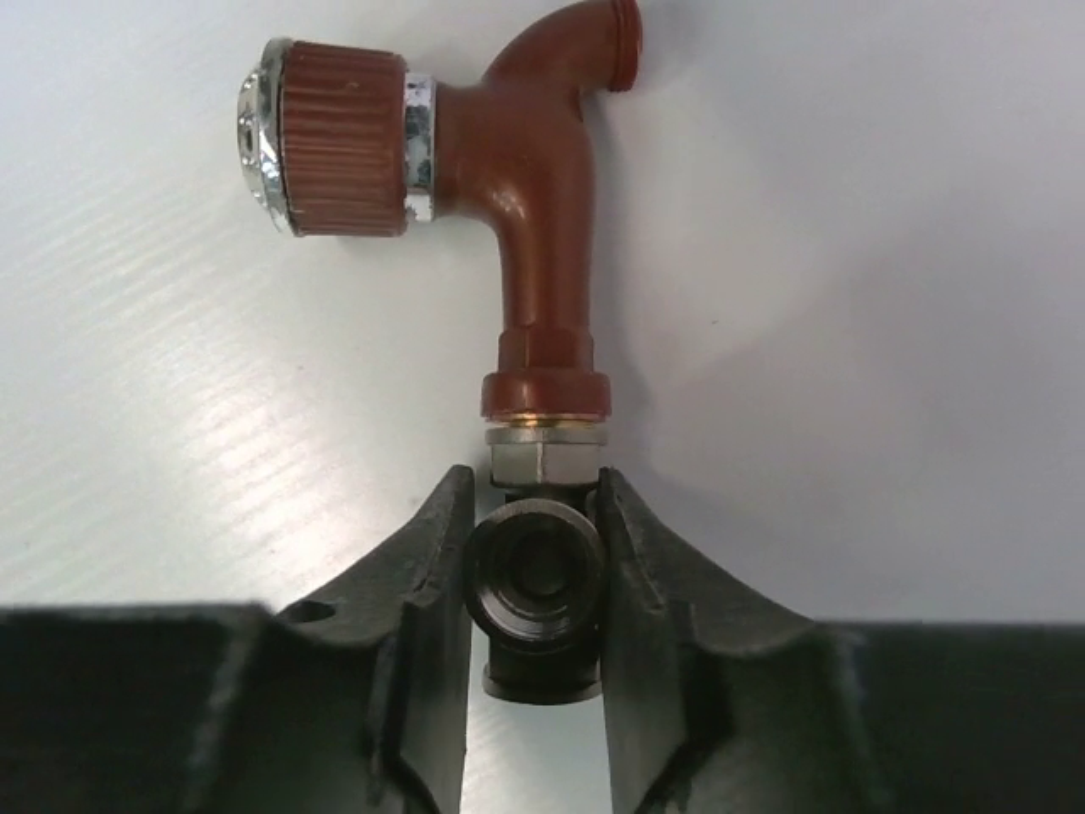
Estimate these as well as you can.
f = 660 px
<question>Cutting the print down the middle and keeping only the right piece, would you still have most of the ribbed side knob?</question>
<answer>No.</answer>
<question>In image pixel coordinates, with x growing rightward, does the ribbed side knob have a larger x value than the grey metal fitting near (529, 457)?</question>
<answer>No.</answer>
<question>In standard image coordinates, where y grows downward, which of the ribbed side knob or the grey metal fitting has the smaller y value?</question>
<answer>The ribbed side knob.</answer>
